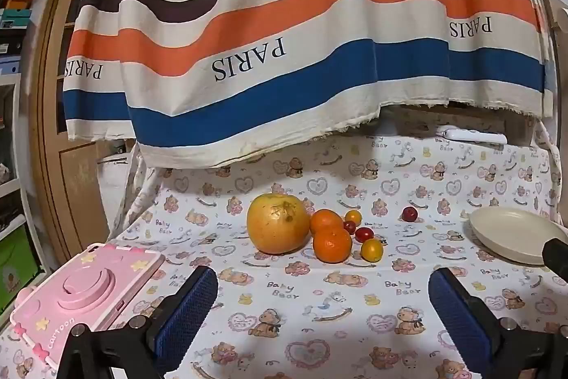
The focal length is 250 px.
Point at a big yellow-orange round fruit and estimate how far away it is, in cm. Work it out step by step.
Location: (278, 218)
Edge pixels: (246, 222), (309, 226)
Size in pixels = sqrt((309 - 246)^2 + (226 - 222)^2) = 63 px
Real size: about 8.2 cm
Depth = focal length * real size / size in pixels = 250 * 8.2 / 63 = 32.5 cm
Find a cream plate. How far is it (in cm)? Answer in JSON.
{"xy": [518, 235], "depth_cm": 32.3}
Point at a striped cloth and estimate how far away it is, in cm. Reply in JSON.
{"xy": [221, 43], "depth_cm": 30.9}
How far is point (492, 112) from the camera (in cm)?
52.8
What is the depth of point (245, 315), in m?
0.215
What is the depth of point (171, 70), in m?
0.334
